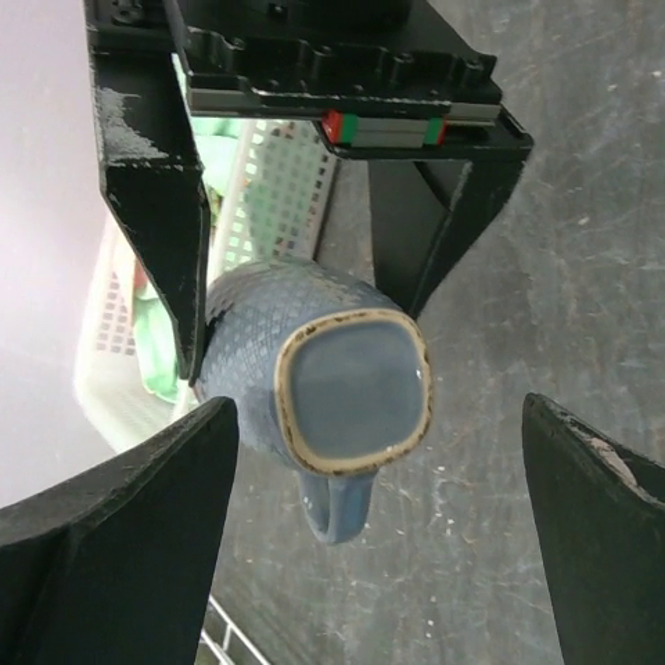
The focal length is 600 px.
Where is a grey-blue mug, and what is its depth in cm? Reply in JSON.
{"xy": [317, 359], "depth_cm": 14.5}
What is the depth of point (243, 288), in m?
0.175
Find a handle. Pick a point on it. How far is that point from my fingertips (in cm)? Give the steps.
Where the fingertips would meet: at (378, 409), depth ≈ 14.9 cm
Handle: at (334, 498), depth ≈ 17.9 cm
Ahead = object depth - fingertip depth = 17.9 - 14.9 = 3.0 cm
Right of the fingertips ≈ -1.4 cm
Down from the fingertips ≈ 3.0 cm
Total distance = √(ahead² + right² + down²) = √(3.0² + (-1.4)² + 3.0²) = 4.5 cm
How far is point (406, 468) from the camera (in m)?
0.385
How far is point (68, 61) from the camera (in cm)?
60.7
